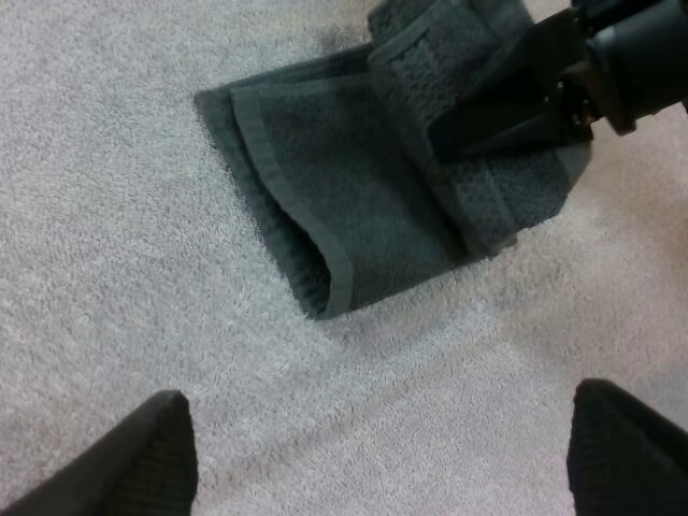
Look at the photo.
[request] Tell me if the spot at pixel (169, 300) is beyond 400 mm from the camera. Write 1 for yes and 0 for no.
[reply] 0
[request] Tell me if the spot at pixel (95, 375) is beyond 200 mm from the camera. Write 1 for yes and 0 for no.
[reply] 1
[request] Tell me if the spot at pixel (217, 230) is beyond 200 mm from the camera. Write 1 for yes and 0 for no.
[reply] 1
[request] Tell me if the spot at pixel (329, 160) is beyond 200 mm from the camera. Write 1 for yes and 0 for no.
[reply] 1
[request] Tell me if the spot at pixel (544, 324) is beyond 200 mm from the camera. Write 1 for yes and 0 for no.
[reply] 1
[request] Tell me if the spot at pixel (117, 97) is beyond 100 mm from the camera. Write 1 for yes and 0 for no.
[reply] 1
